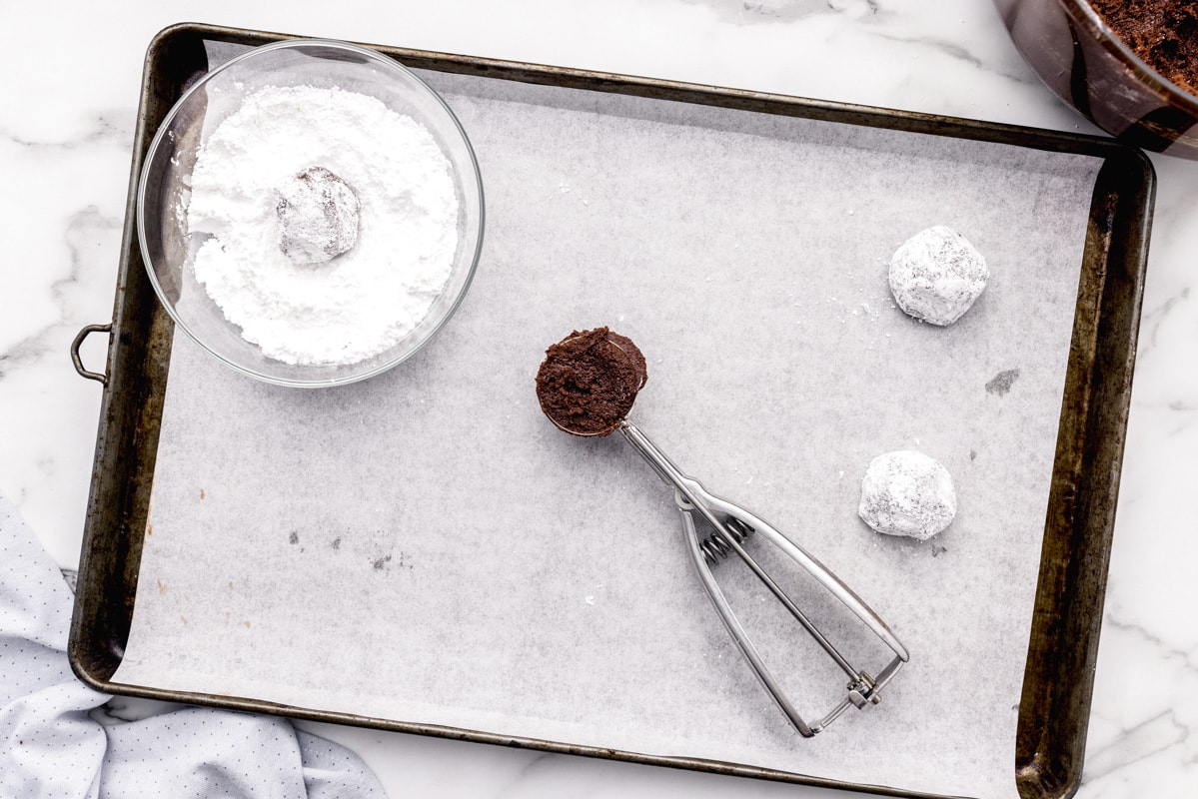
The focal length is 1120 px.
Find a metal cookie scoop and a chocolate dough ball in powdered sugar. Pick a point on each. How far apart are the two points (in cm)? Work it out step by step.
Metal cookie scoop: at (601, 407), depth: about 42.7 cm
Chocolate dough ball in powdered sugar: at (937, 276), depth: about 43.0 cm
Difference in the image plane: about 13.8 cm
Depth difference = 43.0 - 42.7 = 0.3 cm
Straight-line distance = sqrt(difference in the image plane^2 + depth difference^2) = sqrt(13.8^2 + 0.3^2) = 13.8 cm
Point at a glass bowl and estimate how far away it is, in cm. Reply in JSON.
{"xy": [178, 198], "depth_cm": 43.8}
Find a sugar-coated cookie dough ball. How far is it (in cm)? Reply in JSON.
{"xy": [907, 494], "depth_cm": 42.8}
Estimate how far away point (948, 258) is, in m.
0.43
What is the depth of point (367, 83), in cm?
43.9
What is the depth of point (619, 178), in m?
0.45
